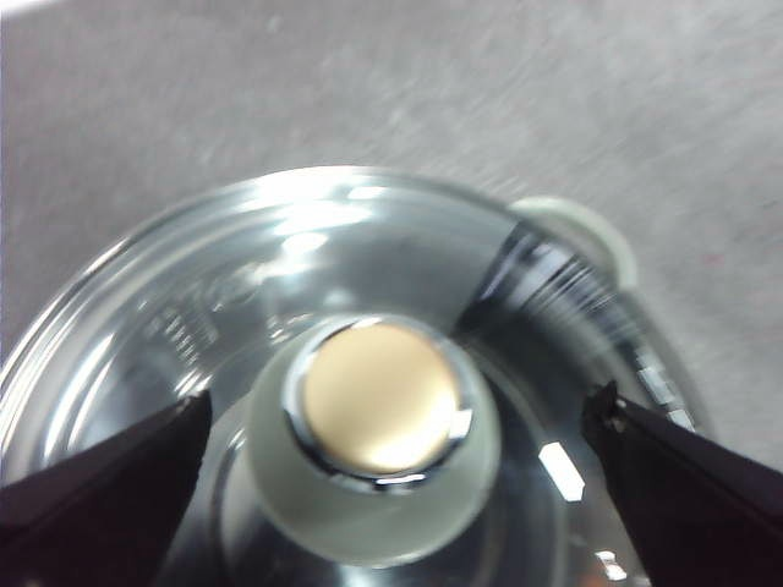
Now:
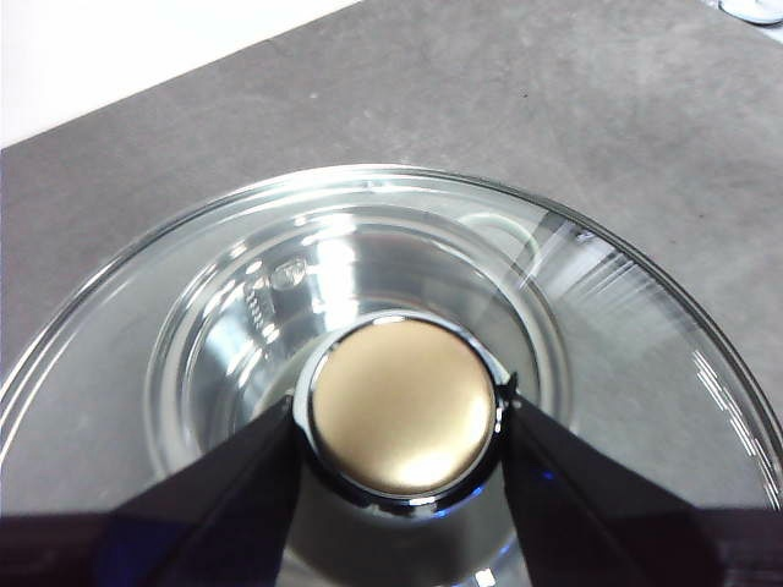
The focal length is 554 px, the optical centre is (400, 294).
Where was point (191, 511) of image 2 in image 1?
on the gripper
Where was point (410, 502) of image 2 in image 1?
moved
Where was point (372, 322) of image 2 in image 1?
moved
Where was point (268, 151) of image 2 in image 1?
[213, 93]
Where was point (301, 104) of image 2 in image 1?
[259, 32]
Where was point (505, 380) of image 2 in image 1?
moved
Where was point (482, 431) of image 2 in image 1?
moved
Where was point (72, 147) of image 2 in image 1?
out of view
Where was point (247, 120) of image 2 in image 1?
[185, 50]
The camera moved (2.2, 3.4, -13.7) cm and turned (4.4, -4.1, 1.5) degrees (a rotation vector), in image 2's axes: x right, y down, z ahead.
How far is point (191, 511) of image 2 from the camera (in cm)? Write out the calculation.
Same point in image 1: it moves with the camera, so can't triangulate
Depth by eye ≈ 7.8 cm
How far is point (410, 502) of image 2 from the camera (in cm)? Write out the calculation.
Same point in image 1: it moved, so can't triangulate
Depth by eye ≈ 9.6 cm
